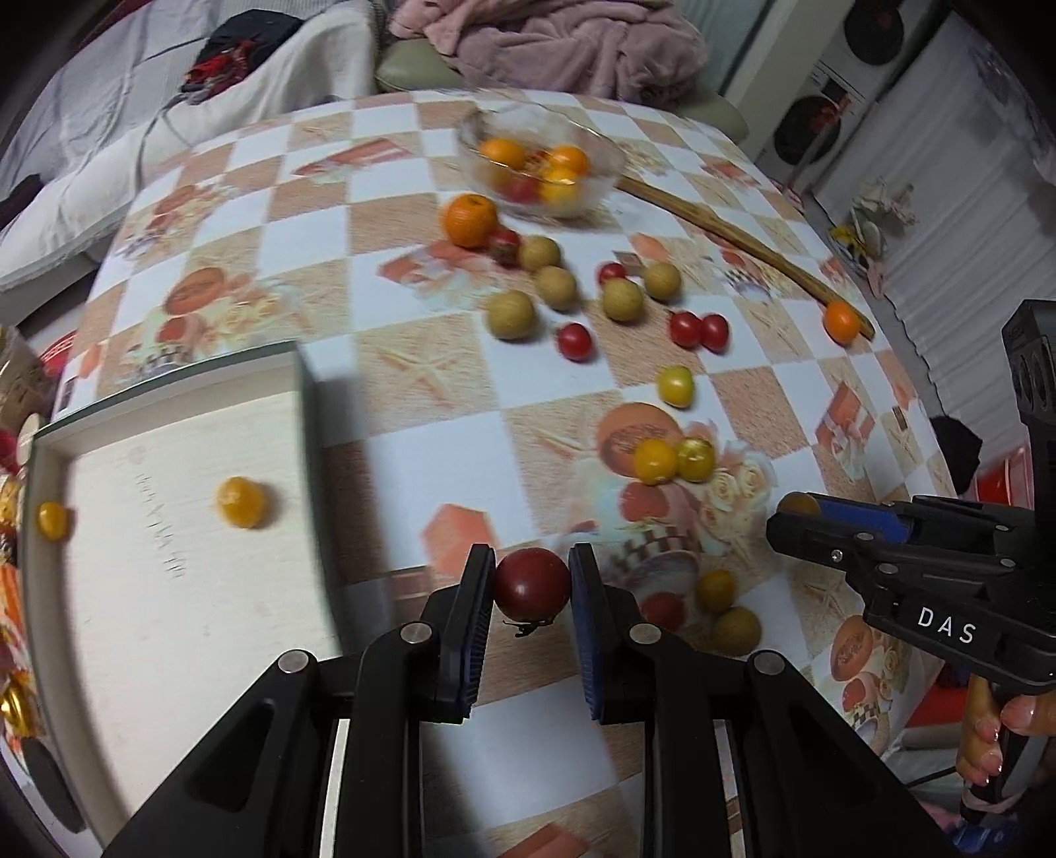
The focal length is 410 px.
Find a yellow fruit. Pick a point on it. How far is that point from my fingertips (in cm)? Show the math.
Where the fingertips would meet: pixel (531, 556), depth ≈ 13.1 cm
Yellow fruit: pixel (654, 457), depth ≈ 18.5 cm
Ahead = object depth − fingertip depth = 18.5 − 13.1 = 5.4 cm
Right of the fingertips ≈ 5.8 cm
Down from the fingertips ≈ -3.2 cm
Distance = √(ahead² + right² + down²) = √(5.4² + 5.8² + (-3.2)²) = 8.5 cm
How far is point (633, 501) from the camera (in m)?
0.191
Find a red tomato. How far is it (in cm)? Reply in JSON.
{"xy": [573, 338], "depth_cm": 20.3}
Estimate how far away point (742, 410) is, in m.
0.228
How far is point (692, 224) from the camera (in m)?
0.300
